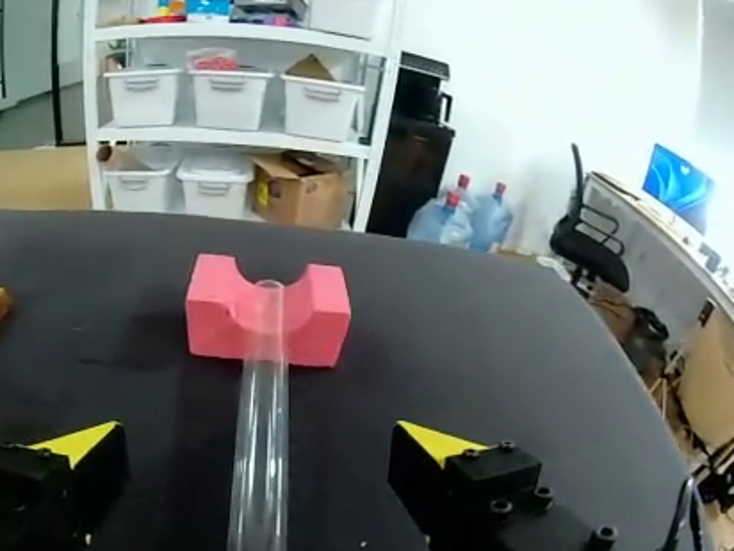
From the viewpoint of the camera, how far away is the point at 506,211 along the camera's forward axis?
1.997 meters

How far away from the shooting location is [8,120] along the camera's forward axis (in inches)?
82.93

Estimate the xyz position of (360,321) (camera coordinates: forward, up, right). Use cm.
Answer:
(24.3, -3.0, -0.4)

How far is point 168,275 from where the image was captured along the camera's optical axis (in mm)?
228

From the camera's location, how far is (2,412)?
105 mm

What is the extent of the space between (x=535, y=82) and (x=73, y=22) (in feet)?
11.464

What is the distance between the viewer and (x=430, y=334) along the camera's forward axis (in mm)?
253

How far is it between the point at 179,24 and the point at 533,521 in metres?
1.471

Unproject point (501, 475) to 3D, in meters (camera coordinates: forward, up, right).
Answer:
(0.073, -0.043, 0.033)

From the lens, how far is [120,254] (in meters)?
0.233

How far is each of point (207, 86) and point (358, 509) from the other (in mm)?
1366

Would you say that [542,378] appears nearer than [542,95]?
Yes

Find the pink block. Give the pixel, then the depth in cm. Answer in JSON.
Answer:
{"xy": [319, 318], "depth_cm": 18.1}

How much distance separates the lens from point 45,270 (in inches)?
7.64

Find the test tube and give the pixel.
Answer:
(253,503)

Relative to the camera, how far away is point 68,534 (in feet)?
0.152

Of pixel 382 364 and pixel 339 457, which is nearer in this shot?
pixel 339 457

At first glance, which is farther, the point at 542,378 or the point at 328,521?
the point at 542,378

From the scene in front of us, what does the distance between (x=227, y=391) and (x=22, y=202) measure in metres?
2.505
